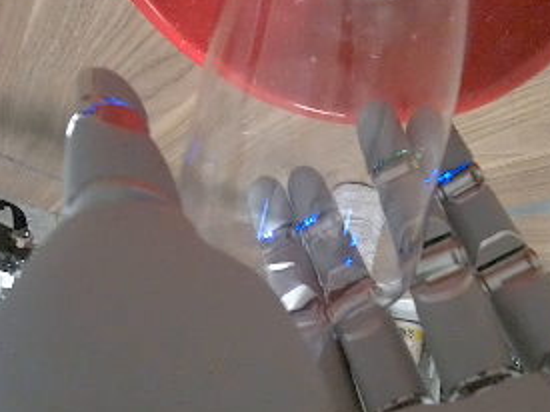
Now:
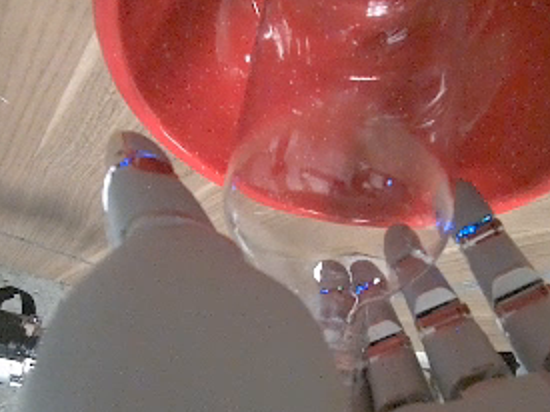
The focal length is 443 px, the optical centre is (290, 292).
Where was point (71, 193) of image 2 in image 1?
[58, 103]
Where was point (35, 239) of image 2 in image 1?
[25, 159]
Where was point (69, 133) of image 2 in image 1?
[51, 25]
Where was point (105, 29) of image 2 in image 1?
out of view
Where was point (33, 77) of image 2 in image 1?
out of view
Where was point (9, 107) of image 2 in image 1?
out of view
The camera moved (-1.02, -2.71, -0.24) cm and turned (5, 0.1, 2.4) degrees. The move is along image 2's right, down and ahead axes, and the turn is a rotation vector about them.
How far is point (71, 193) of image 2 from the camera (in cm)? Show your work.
Same point in image 1: (58, 103)
Lens distortion: small, but non-square pixels can throw off triangulation
Depth by eye: about 39.8 cm
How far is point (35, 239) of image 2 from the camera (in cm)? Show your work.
Same point in image 1: (25, 159)
Lens distortion: small, but non-square pixels can throw off triangulation
Depth by eye: about 56.6 cm
